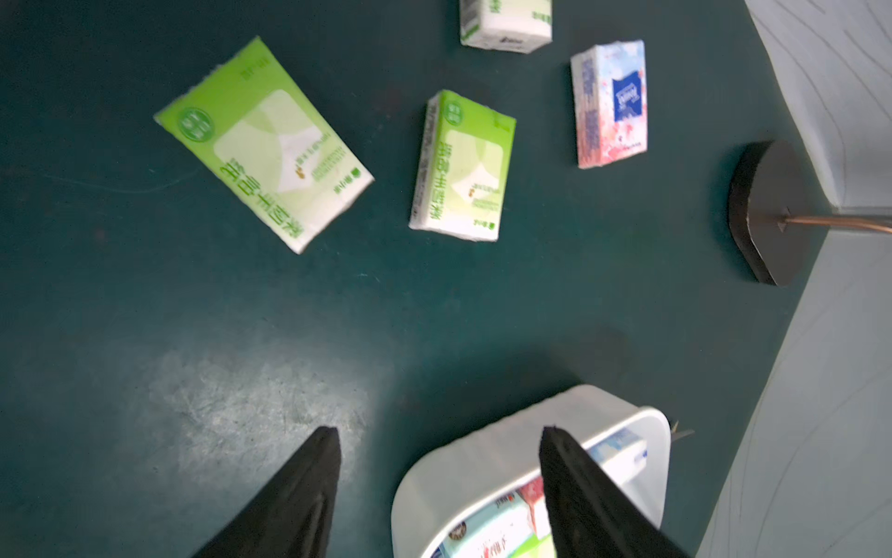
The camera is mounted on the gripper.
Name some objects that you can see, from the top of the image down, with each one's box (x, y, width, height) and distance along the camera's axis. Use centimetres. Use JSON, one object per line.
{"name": "green tissue pack", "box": [155, 38, 219, 215], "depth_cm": 13.2}
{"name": "pink tissue pack", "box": [571, 40, 77, 129], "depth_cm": 21.9}
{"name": "green tissue pack", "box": [410, 90, 106, 151], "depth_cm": 17.8}
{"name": "black stand base", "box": [728, 141, 85, 145], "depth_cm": 34.6}
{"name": "white plastic bin", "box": [391, 385, 279, 173], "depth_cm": 20.4}

